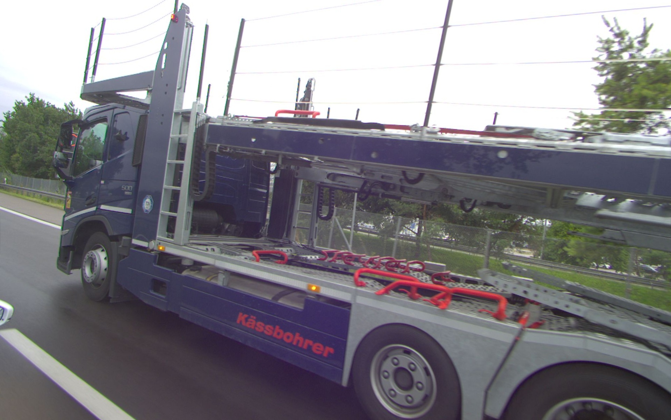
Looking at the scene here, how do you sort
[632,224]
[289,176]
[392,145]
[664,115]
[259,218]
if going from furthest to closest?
1. [289,176]
2. [259,218]
3. [632,224]
4. [392,145]
5. [664,115]

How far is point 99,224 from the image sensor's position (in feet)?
15.4

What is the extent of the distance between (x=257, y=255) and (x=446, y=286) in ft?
7.34

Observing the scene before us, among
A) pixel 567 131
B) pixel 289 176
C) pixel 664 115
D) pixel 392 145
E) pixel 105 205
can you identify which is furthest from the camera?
pixel 289 176

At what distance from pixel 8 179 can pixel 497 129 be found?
171 feet

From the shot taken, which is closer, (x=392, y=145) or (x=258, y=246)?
(x=392, y=145)

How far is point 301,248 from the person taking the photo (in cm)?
553

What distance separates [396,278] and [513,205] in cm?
170

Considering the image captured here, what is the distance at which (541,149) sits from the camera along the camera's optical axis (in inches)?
79.1

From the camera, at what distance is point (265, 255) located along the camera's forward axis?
4264 millimetres

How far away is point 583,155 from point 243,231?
4.09 metres

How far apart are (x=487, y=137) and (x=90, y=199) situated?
507 centimetres

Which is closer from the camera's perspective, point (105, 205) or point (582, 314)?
point (582, 314)

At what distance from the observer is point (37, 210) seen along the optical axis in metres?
18.8

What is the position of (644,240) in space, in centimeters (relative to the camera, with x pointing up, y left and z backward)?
(-21, -321, -359)

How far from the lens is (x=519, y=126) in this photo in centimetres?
206

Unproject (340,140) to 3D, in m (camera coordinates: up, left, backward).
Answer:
(0.59, -0.03, -2.67)

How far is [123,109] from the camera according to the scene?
14.9 ft

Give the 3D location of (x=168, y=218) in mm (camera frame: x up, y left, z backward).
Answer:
(6, 1883, -3856)

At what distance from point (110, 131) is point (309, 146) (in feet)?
11.2

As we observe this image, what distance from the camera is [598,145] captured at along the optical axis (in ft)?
6.27

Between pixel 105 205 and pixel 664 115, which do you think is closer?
pixel 664 115

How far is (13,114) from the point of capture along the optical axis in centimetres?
4827
